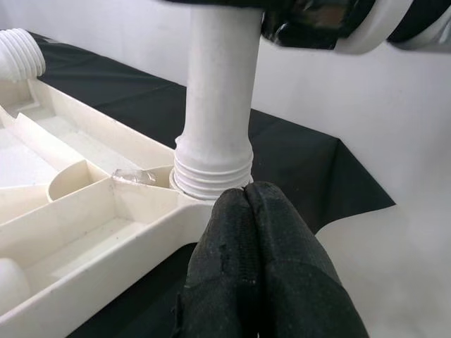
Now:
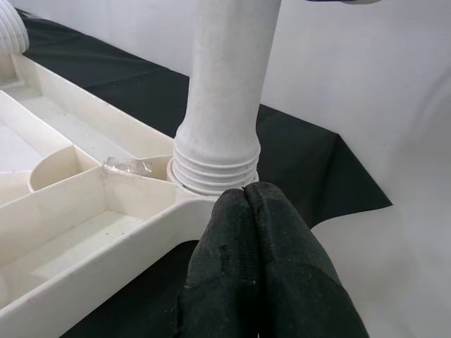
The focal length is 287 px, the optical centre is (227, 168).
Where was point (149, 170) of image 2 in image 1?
[153, 179]
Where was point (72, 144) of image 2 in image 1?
[84, 159]
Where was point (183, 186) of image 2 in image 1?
[184, 192]
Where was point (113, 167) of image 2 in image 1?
[121, 177]
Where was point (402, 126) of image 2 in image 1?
[399, 128]
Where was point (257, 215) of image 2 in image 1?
on the gripper
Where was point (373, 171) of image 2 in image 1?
[374, 173]
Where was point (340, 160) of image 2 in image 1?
[341, 163]
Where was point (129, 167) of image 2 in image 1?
[135, 178]
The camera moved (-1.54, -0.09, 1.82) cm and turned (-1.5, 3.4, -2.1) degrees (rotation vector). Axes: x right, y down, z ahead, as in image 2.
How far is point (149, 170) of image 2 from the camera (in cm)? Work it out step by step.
Match in image 1: (153, 179)
Lens distortion: small
Corrected for the turn = (153, 179) rotated by (1.5, -3.4, 2.1) degrees = (134, 169)
Parallax in x = 134 - 149 = -15 px
Pixels from centre = 134 - 227 = -93 px
Depth = (focal length × move right - pixels from centre × move ahead) / parallax = (287 × (-1.54) - (-93) × 1.82) / (-15) = (-441.98 - (-169.26)) / (-15) = -272.72 / (-15) = 18.2 cm
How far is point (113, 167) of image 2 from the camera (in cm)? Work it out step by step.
Match in image 1: (121, 177)
Lens distortion: small
Corrected for the turn = (121, 177) rotated by (1.5, -3.4, 2.1) degrees = (101, 165)
Parallax in x = 101 - 113 = -12 px
Pixels from centre = 101 - 227 = -126 px
Depth = (focal length × move right - pixels from centre × move ahead) / parallax = (287 × (-1.54) - (-126) × 1.82) / (-12) = (-441.98 - (-229.32)) / (-12) = -212.66 / (-12) = 17.7 cm
